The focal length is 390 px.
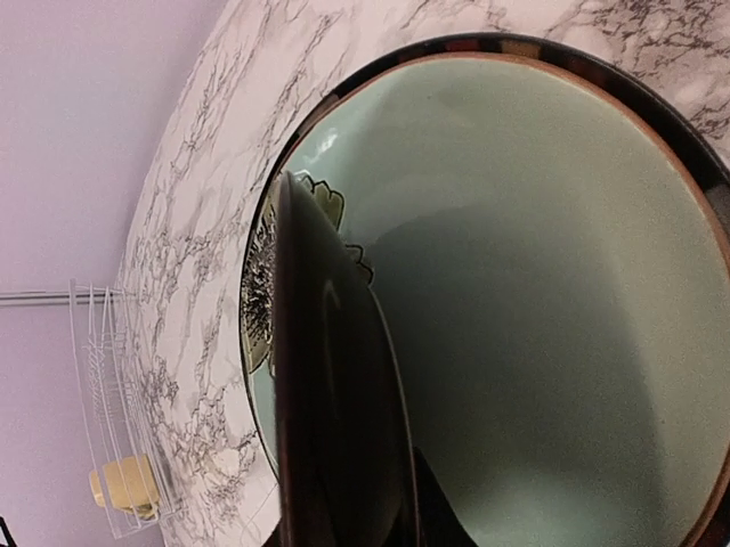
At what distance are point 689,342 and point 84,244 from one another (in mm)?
894

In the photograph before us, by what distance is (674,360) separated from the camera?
2.77 inches

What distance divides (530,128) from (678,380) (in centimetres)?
7.5

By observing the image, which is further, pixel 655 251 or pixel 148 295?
pixel 148 295

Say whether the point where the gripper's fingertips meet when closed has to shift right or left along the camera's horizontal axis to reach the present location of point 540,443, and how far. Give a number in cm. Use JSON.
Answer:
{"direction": "right", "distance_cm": 5.4}

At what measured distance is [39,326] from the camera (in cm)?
78.7

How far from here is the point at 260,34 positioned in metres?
0.255

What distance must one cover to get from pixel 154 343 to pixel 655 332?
1.847 feet

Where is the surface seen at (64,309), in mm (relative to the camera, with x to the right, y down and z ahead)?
(-778, 104, 850)

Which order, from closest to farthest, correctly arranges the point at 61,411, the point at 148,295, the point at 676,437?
the point at 676,437, the point at 148,295, the point at 61,411

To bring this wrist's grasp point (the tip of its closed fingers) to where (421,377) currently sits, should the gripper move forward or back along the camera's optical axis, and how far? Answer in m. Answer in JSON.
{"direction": "forward", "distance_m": 0.041}

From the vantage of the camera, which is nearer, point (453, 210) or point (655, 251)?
point (655, 251)

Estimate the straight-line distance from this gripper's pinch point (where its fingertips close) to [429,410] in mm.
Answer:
46

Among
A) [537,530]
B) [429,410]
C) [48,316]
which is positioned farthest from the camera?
[48,316]

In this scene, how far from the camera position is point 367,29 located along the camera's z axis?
0.169m

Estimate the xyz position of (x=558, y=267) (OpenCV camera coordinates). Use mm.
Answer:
(56, -1, 98)

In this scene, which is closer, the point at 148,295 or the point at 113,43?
the point at 113,43

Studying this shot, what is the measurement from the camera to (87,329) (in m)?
0.871

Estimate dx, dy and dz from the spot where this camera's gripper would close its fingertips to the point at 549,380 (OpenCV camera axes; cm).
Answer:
(5.4, -2.0, 0.7)

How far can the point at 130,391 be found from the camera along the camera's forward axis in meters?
0.737

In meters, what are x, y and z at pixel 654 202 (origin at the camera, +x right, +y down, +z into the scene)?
(0.068, -0.015, 0.070)

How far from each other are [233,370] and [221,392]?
36 millimetres

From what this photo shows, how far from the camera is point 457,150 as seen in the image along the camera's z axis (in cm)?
11.3

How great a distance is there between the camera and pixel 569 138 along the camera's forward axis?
0.279 feet

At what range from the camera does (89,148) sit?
1.521 ft

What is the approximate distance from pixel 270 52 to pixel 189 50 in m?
0.219

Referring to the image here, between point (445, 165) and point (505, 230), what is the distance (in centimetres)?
2.8
